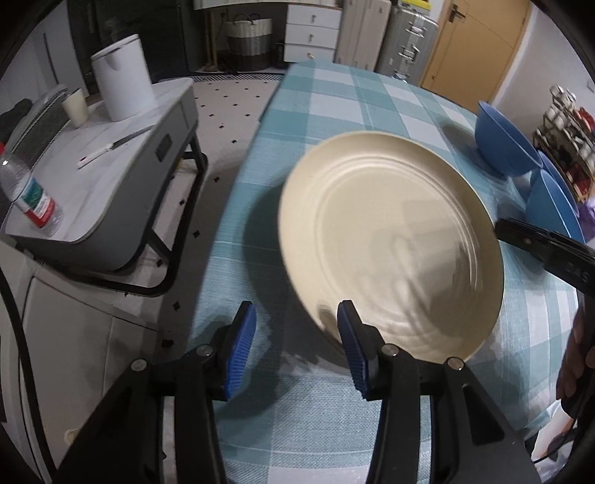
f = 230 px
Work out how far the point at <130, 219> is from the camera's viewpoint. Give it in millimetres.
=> 358 mm
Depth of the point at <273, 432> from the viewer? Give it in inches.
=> 4.4 in
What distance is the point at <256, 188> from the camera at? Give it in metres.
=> 0.196 m
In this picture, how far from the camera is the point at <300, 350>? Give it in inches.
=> 5.4 in
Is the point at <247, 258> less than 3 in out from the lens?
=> No
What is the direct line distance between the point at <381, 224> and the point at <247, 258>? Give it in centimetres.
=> 10.5 cm
